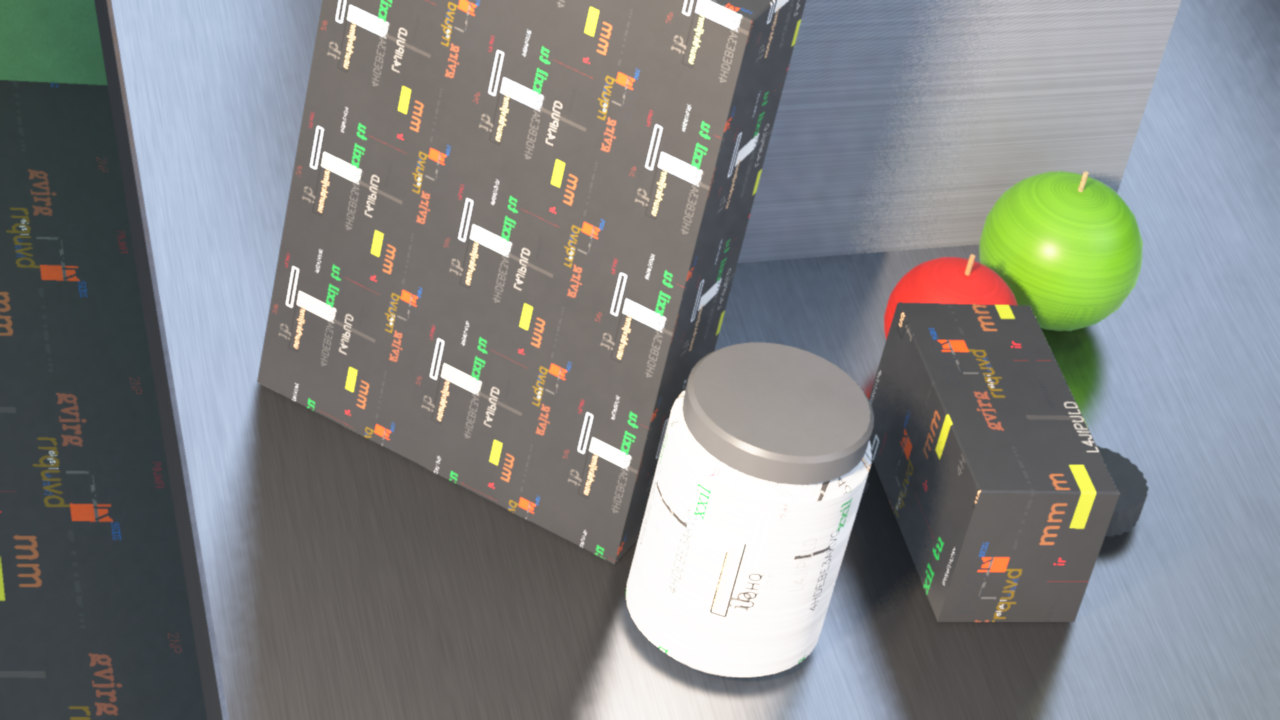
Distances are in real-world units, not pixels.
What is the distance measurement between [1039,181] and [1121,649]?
0.872 feet

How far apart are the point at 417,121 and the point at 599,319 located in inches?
4.38

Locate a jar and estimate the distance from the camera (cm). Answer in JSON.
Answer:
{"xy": [751, 509], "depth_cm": 152.1}

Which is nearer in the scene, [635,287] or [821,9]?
[635,287]

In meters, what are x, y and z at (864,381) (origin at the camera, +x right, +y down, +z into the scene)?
(0.105, 0.010, 1.768)

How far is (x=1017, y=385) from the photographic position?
1.659 m

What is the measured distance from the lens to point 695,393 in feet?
5.023

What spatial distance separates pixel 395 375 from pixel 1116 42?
41.8 cm

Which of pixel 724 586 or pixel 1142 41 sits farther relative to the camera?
pixel 1142 41

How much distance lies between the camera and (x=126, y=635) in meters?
2.805

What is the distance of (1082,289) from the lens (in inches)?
70.40

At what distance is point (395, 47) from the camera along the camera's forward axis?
5.086 ft

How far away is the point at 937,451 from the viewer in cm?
164.1

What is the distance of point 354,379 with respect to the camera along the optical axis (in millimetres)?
1648

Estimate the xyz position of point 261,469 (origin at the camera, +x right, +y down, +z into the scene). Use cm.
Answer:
(-16.3, 4.7, 163.0)

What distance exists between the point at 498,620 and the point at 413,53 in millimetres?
240

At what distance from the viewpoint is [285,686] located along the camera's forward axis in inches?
60.04

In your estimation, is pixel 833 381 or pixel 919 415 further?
pixel 919 415
